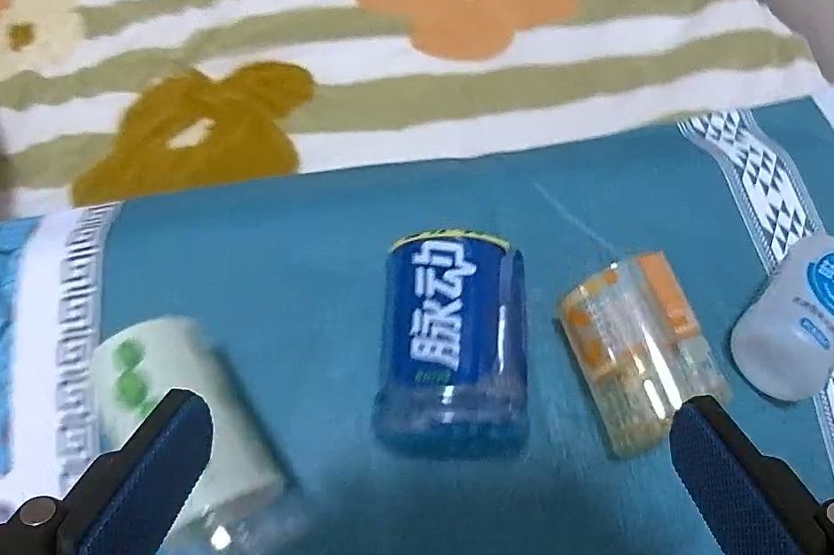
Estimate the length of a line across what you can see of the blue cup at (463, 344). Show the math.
True size ≈ 5.7 cm
Edges: (383, 344), (526, 344)
Apparent size = 526 − 383 = 143 px
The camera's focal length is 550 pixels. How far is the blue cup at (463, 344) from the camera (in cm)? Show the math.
Depth = focal length × true size / apparent size = 550 × 5.7 / 143 = 21.9 cm
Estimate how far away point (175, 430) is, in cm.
9.1
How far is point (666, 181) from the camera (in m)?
0.323
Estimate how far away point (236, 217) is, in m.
0.292
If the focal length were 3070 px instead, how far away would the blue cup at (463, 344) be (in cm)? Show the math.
Depth = focal length × true size / apparent size = 3070 × 5.7 / 143 = 122.4 cm
